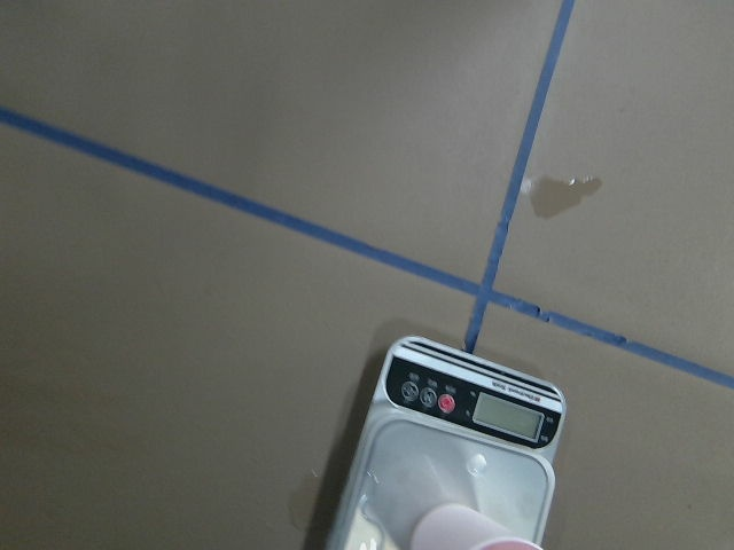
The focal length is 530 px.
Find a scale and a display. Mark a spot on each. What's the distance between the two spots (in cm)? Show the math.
Scale: pixel (462, 429), depth ≈ 39.0 cm
Display: pixel (498, 413), depth ≈ 39.8 cm
Difference in the image plane ≈ 3.0 cm
Depth difference = 39.8 - 39.0 = 0.8 cm
Distance = √(difference in the image plane² + depth difference²) = √(3.0² + 0.8²) = 3.1 cm
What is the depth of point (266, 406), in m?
0.384
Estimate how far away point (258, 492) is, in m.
0.381
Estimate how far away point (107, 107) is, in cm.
37.1
